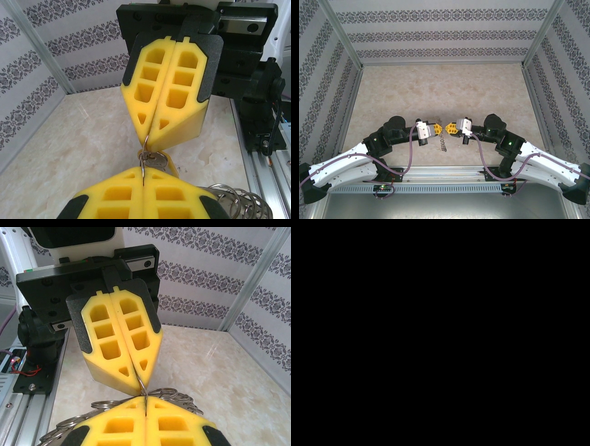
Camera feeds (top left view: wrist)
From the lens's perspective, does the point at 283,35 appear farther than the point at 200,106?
Yes

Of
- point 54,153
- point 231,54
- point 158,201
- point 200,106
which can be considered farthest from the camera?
point 54,153

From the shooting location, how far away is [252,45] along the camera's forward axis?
0.390 feet

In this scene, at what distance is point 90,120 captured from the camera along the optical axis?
0.642 metres

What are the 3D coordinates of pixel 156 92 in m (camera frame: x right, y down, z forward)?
(0.008, -0.010, 0.099)

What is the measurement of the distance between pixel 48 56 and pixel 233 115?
2.649ft

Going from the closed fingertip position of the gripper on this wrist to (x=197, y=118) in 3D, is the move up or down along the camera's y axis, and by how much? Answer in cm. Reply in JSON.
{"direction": "up", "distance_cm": 3.0}

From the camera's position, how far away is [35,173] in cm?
52.9

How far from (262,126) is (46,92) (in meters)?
0.841

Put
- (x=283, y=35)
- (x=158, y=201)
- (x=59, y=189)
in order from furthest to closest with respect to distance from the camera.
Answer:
1. (x=59, y=189)
2. (x=283, y=35)
3. (x=158, y=201)

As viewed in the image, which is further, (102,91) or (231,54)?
(102,91)

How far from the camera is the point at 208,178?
0.353m

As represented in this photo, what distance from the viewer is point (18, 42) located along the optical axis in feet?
2.370

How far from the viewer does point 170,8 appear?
4.58 inches

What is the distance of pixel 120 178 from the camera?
7.7 cm

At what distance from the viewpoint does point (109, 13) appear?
649 millimetres

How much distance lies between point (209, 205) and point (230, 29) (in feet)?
0.350

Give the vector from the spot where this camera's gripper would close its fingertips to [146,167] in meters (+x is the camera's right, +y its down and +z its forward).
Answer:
(0.001, -0.006, -0.004)

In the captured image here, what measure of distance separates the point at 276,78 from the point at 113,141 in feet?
1.348

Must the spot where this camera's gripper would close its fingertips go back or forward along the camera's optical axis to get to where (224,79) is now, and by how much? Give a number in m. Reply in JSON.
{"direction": "forward", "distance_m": 0.045}

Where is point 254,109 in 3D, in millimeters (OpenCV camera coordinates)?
(234, -3, 372)

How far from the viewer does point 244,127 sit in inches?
15.78

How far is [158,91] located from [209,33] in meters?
0.044

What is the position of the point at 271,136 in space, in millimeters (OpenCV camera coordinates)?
(236, 46, 324)

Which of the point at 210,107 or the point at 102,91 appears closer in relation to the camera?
the point at 210,107

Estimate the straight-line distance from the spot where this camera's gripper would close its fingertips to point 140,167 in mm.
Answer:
8

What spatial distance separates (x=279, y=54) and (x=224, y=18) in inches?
11.55
